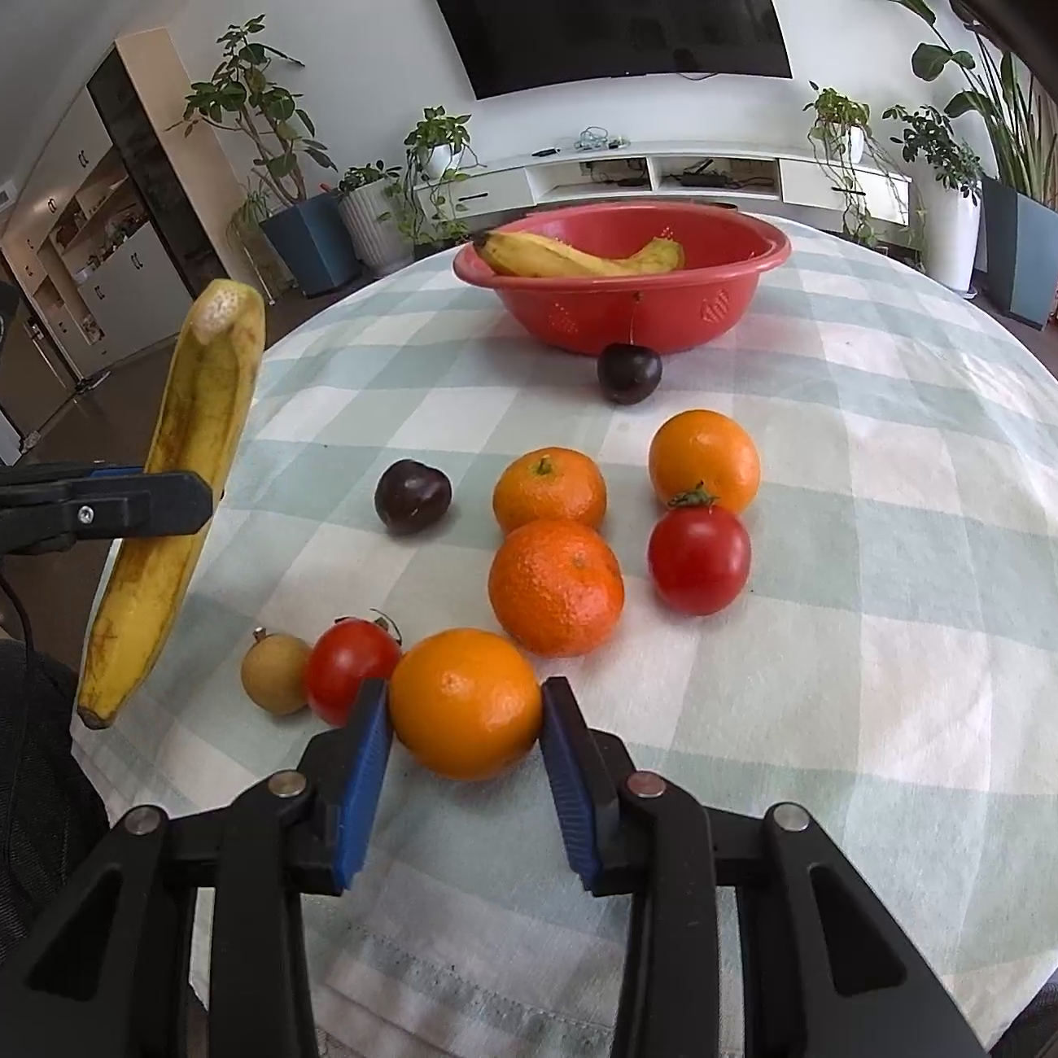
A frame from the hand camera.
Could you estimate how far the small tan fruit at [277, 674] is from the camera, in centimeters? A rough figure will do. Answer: 15 cm, roughly.
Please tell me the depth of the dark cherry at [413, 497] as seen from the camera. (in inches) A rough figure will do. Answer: Looks like 7 in.
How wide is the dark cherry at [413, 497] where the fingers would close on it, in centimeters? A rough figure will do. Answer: Something like 3 cm.
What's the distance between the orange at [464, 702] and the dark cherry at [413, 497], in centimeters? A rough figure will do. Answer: ~10 cm
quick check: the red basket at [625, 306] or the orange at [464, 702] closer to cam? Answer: The orange is in front.
